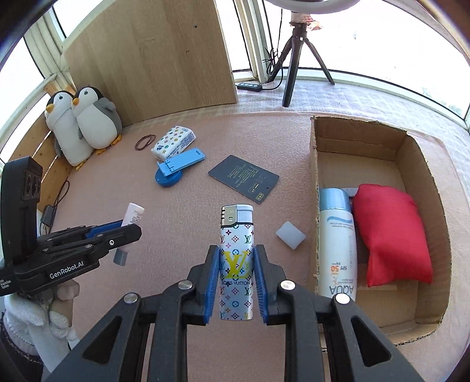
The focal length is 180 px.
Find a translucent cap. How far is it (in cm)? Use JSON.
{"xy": [290, 236], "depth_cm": 19.7}
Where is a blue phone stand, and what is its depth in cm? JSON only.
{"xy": [185, 159], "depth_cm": 29.0}
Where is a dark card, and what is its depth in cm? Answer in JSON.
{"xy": [244, 182], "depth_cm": 25.4}
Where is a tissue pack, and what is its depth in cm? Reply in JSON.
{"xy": [173, 142], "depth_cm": 29.9}
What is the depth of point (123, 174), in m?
0.341
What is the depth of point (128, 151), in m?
0.383
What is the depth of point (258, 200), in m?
0.236
